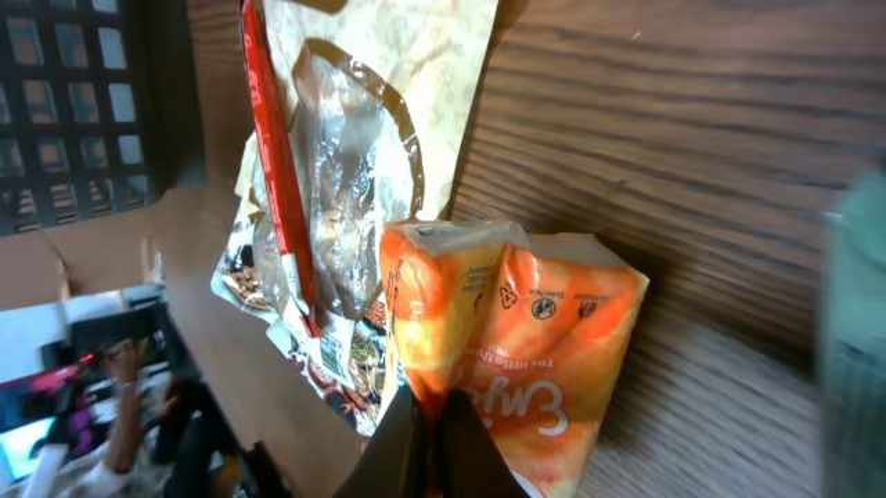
Input: If you extend the line from the packet @ (515, 303) through the green-lidded bottle @ (853, 305) beyond the green-lidded bottle @ (853, 305), does it keep heading left or right horizontally?
[A] left [B] right
Output: [B]
Input: Suppose something hits the green-lidded bottle @ (853, 305) on the side next to the packet @ (515, 303). Does the green-lidded bottle @ (853, 305) move left or right in the image?
[A] left [B] right
Output: [B]
